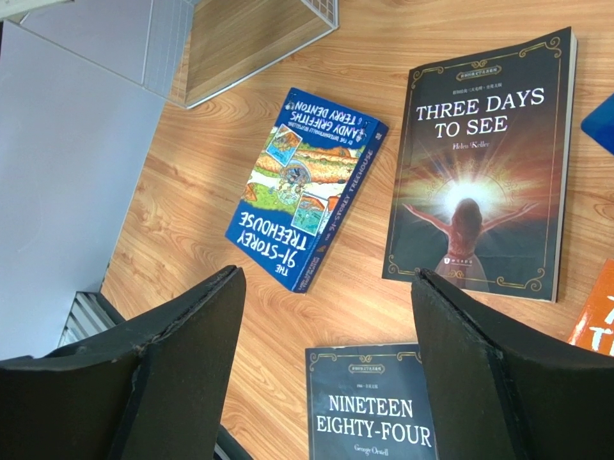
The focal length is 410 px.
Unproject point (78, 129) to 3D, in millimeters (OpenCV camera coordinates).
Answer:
(-380, -168, 702)

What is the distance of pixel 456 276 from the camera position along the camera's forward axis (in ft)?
1.09

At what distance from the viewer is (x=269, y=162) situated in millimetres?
484

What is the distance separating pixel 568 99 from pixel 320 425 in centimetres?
34.8

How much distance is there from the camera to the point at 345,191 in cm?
41.5

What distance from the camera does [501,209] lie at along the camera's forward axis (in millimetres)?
319

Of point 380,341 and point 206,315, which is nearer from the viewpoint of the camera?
point 206,315

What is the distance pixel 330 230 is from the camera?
42.8cm

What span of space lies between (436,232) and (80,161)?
0.63 meters

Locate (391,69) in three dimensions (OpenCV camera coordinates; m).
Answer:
(0.089, -0.169, 0.430)

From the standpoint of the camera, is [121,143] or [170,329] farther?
[121,143]

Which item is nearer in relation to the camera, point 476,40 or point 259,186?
point 476,40

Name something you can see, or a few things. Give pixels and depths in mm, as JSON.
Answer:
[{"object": "blue Treehouse book", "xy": [306, 186], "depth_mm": 445}]

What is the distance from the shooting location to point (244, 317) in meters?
0.51

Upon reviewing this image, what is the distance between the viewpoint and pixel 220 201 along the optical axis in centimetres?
58.0

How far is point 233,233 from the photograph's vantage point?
0.50 meters

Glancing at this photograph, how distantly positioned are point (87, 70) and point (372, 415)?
0.67 m

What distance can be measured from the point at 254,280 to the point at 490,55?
1.138ft
